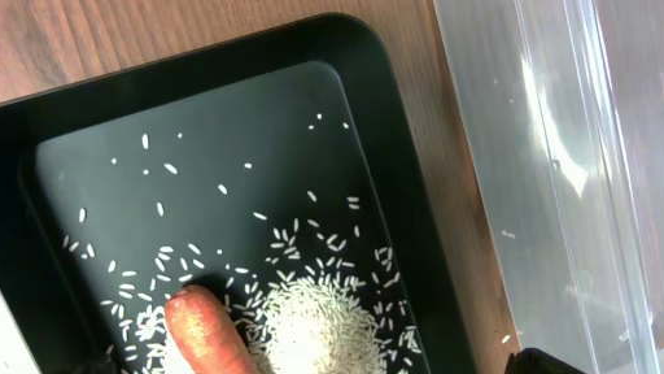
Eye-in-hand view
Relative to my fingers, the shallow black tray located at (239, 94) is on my left.
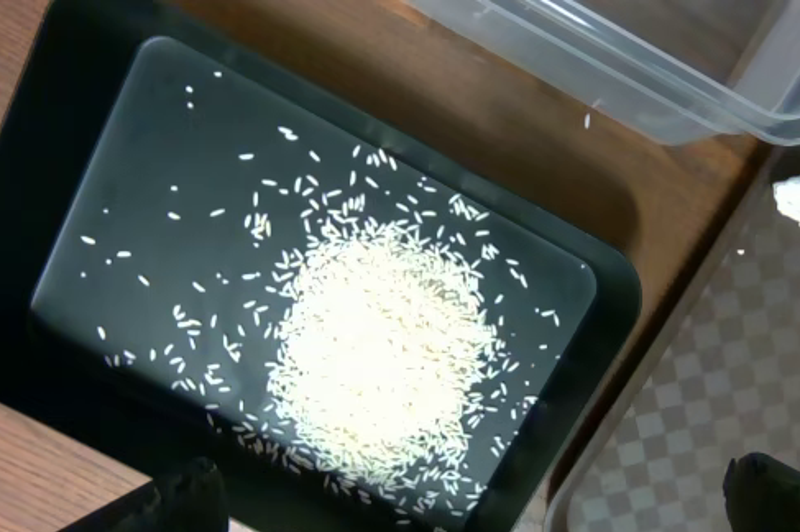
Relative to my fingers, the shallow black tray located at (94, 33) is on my left.
